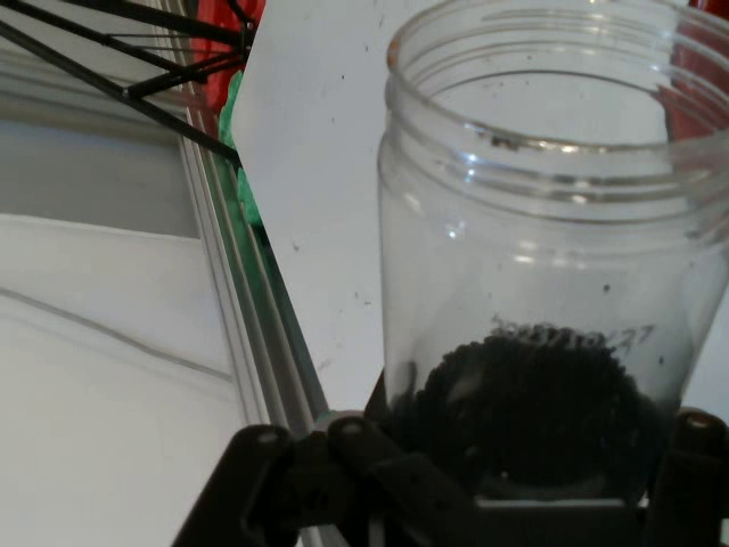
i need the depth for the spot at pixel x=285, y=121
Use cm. 69.9 centimeters
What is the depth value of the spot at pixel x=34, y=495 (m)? 0.633 meters
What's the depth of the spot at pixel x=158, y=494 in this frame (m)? 0.680 meters
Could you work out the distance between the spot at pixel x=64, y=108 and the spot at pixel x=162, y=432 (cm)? 60.4 centimeters
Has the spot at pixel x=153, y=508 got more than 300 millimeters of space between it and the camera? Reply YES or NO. YES
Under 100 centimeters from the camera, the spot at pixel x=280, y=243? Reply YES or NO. YES
